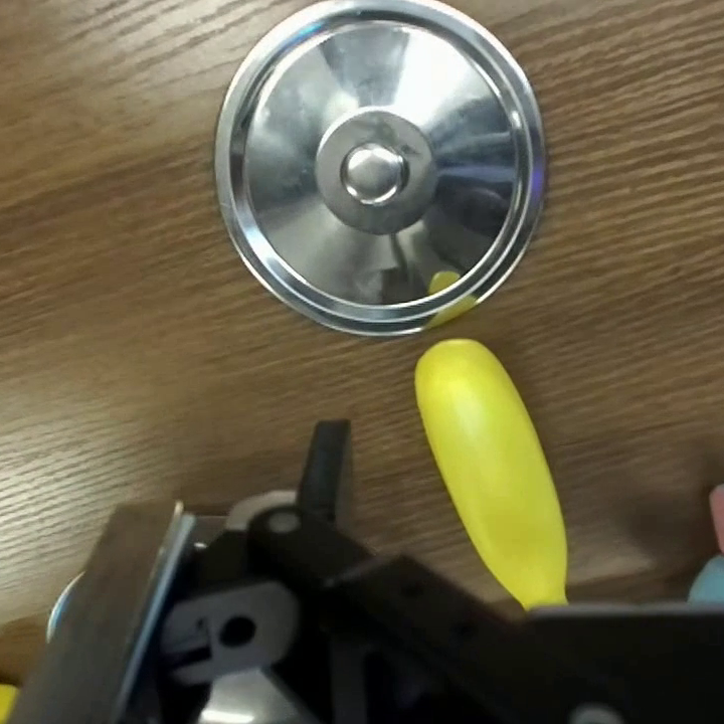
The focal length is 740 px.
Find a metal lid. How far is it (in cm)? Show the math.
Location: (379, 129)
Endpoints: (216, 167), (544, 167)
Span in the image = 544 - 216 = 328 px
Actual span ~ 9.6 cm
Distance = focal length * actual span / span in the image = 740 * 9.6 / 328 = 21.7 cm
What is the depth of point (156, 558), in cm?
10.0
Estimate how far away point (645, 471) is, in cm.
23.4
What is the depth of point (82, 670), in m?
0.079
